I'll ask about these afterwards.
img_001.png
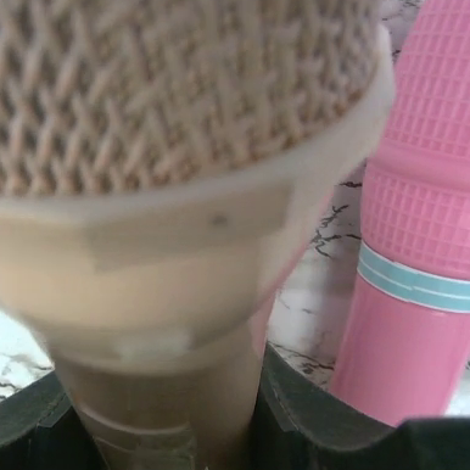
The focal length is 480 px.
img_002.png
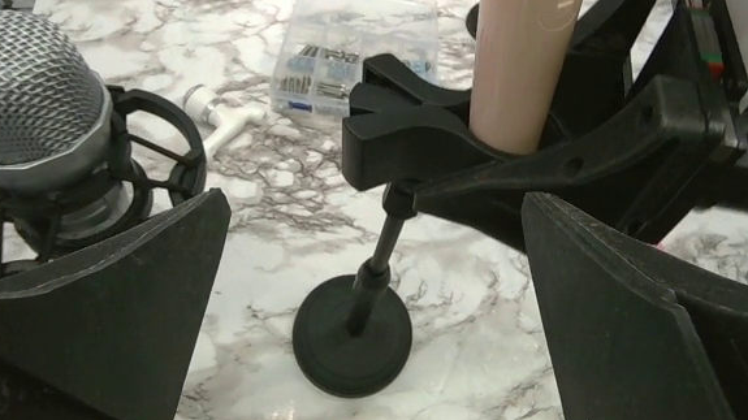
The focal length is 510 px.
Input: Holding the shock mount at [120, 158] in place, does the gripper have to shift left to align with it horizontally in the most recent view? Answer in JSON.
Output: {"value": true}
